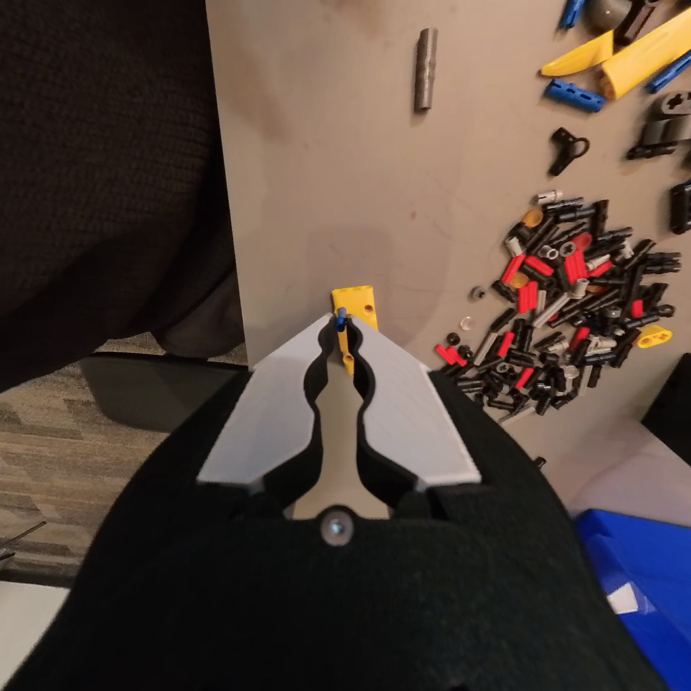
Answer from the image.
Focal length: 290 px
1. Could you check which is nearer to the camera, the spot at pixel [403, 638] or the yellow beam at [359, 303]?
the spot at pixel [403, 638]
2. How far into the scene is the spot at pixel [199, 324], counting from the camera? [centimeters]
26.8 centimeters
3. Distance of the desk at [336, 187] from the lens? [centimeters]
14.5 centimeters
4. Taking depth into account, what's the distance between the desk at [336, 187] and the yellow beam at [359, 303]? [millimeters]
60 millimeters
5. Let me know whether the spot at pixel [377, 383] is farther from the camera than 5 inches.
nope
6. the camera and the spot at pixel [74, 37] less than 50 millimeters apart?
nope
